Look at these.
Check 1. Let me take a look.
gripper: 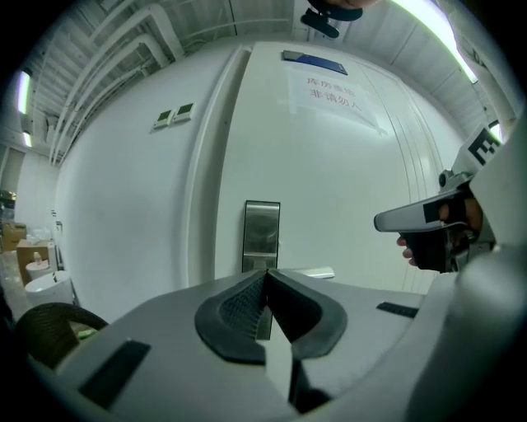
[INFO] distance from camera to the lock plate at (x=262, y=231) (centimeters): 24.1
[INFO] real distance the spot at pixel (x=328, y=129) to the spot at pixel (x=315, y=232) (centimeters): 26.8
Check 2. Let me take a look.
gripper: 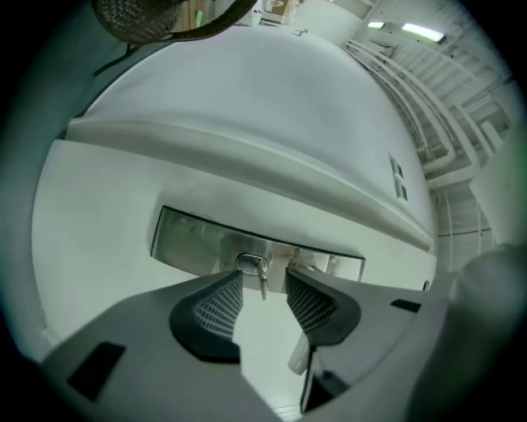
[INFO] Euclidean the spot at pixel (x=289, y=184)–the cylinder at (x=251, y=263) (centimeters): 14.6
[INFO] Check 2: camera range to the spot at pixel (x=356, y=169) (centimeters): 29.5
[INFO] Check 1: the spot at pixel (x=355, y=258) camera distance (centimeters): 24.5
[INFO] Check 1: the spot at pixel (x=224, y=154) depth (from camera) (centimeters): 26.6
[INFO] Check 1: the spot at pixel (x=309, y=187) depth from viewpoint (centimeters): 25.9
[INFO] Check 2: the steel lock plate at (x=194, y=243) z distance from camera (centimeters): 13.1
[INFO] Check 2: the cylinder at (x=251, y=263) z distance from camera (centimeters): 13.9
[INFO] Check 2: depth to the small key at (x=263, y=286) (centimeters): 14.0
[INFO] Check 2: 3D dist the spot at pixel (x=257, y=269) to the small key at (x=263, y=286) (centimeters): 2.5
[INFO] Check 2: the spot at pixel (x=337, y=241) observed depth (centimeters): 17.4
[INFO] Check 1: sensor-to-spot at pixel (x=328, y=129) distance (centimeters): 27.5
